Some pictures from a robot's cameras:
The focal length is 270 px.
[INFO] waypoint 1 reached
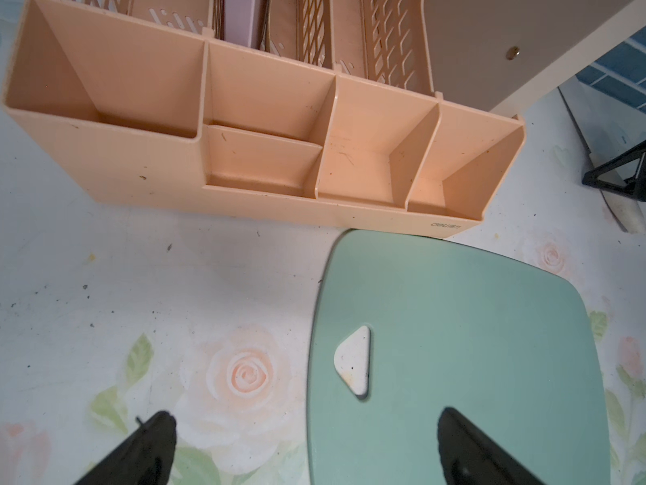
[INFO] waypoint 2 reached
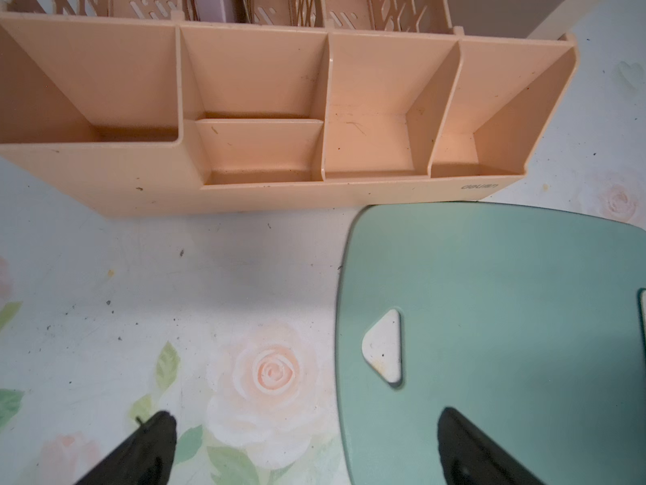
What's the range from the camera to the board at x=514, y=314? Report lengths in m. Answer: roughly 0.251 m
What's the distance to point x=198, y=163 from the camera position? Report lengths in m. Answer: roughly 0.156 m
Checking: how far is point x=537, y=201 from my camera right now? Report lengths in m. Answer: roughly 0.282 m
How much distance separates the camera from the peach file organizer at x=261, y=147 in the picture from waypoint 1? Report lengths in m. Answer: roughly 0.191 m
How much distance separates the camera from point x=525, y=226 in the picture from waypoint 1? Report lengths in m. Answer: roughly 0.351 m
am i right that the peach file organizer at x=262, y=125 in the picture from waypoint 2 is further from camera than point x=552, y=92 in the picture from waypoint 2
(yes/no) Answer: no
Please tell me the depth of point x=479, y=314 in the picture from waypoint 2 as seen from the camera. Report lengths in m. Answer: roughly 0.244 m
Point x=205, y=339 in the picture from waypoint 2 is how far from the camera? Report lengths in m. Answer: roughly 0.197 m
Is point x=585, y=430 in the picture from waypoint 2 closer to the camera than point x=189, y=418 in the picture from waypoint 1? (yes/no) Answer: no
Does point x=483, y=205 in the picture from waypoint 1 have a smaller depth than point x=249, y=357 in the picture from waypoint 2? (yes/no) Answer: no
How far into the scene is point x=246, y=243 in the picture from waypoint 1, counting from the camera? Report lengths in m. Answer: roughly 0.228 m
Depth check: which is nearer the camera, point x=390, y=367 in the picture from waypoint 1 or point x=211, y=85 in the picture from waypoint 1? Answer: point x=211, y=85 in the picture from waypoint 1
